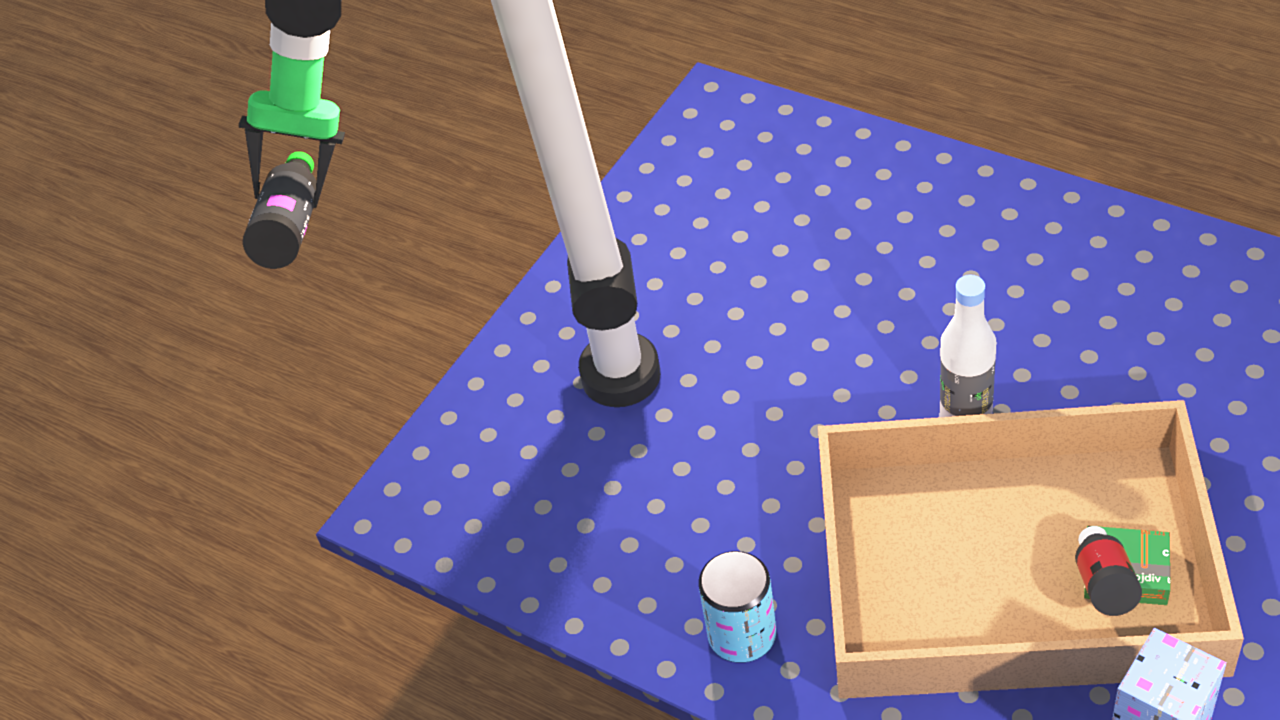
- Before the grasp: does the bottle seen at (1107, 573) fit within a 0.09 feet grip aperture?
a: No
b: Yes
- a: No
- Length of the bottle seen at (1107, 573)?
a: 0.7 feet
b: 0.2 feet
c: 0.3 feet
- c: 0.3 feet
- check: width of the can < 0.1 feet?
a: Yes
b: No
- b: No
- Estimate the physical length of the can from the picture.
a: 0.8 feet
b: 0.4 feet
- b: 0.4 feet
